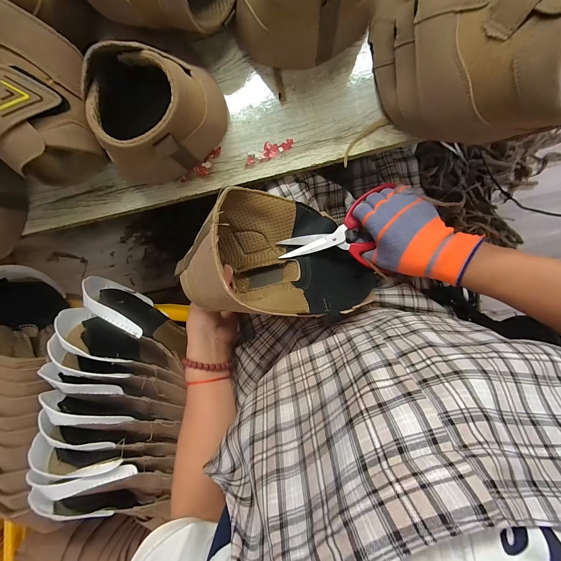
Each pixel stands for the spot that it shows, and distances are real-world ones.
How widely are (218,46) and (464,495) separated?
491 mm

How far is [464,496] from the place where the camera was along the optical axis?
0.117 meters

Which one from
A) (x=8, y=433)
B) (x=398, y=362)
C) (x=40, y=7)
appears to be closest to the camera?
(x=398, y=362)

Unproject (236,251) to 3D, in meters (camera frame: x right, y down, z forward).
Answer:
(-0.062, -0.041, 0.368)

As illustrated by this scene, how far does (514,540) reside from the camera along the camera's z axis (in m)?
0.128

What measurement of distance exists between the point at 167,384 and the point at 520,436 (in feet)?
1.256

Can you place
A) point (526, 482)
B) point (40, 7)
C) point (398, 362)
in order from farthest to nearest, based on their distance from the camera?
point (40, 7) > point (398, 362) > point (526, 482)

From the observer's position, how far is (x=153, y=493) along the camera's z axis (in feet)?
1.341

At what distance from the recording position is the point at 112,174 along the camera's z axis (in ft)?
1.195

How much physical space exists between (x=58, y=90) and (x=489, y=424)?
47.1 cm

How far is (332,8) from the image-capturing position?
0.253m

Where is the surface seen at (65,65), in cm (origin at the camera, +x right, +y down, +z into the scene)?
(-23.0, -22.9, 27.9)

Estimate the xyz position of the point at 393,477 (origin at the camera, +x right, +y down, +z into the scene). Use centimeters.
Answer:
(5.5, 9.6, 12.7)

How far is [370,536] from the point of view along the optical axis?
0.113 meters

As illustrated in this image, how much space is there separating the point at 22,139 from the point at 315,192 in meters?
0.335

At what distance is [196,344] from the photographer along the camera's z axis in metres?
0.341

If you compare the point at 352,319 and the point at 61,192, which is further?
the point at 61,192

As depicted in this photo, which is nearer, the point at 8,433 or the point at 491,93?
the point at 491,93

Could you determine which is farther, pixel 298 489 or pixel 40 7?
pixel 40 7

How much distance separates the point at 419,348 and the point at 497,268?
0.154 meters

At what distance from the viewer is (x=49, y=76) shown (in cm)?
27.3

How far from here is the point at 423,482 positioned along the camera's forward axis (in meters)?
0.122

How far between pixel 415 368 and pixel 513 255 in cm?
18.7
